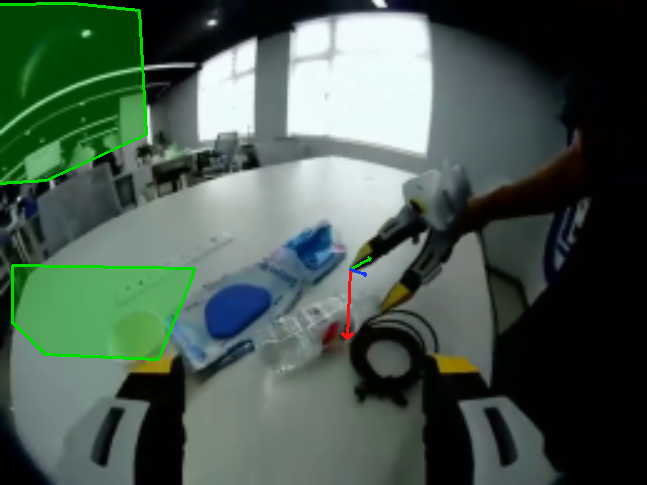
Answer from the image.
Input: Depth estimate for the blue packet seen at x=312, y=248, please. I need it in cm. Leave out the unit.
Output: 36.4
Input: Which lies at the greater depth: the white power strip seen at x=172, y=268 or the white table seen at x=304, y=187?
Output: white table
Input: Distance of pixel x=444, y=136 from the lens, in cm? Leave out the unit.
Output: 131.0
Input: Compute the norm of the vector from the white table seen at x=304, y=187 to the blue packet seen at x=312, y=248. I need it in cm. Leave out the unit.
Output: 30.0
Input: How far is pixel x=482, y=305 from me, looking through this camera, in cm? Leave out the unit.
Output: 25.7
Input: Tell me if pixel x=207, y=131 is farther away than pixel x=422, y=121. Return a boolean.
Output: true
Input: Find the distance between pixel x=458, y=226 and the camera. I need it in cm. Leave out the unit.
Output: 20.3
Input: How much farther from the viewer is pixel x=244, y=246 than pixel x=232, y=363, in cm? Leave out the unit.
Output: 17.7
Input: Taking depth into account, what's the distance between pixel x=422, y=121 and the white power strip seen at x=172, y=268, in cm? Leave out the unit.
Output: 207.5
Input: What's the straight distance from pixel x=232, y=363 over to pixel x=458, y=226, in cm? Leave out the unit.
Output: 30.9
